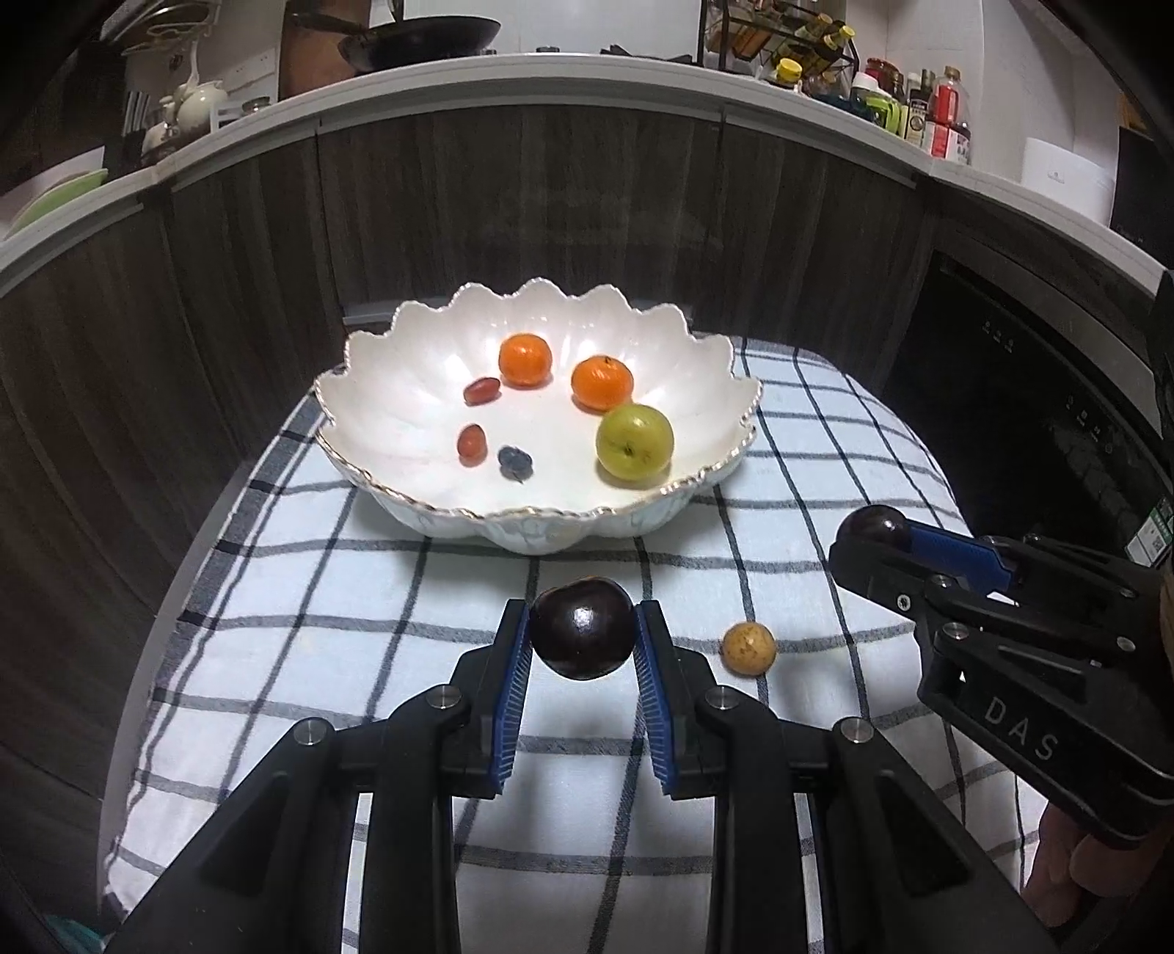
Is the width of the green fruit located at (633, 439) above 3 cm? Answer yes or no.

Yes

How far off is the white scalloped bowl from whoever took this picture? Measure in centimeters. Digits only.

30.5

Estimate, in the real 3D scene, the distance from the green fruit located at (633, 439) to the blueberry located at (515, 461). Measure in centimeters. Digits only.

7.3

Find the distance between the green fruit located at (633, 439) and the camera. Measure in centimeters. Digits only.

25.8

